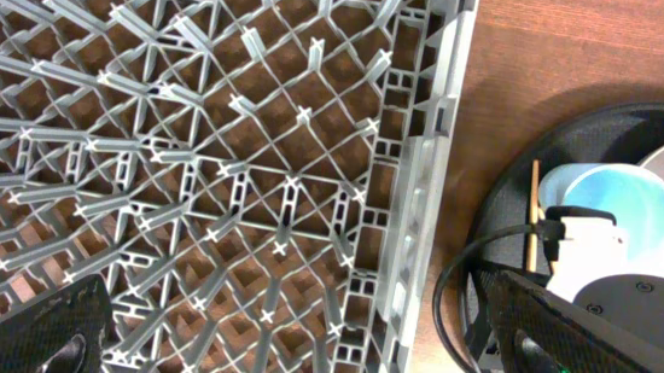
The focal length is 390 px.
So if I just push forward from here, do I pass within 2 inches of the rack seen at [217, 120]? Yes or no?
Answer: no
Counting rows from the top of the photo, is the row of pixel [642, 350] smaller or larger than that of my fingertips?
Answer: larger
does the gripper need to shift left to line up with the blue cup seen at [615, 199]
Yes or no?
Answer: no
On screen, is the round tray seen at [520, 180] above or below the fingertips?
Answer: above
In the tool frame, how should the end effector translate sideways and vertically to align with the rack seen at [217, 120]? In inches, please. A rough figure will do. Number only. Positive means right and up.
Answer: (-3, -3)
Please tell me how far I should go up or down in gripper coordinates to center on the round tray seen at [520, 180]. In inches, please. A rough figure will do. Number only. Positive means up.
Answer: -5
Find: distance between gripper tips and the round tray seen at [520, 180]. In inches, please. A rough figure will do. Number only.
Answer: 14
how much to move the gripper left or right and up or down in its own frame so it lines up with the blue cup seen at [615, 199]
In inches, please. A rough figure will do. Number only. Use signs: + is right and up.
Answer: (10, -4)
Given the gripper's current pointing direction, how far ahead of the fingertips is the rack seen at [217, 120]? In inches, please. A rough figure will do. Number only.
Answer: 12
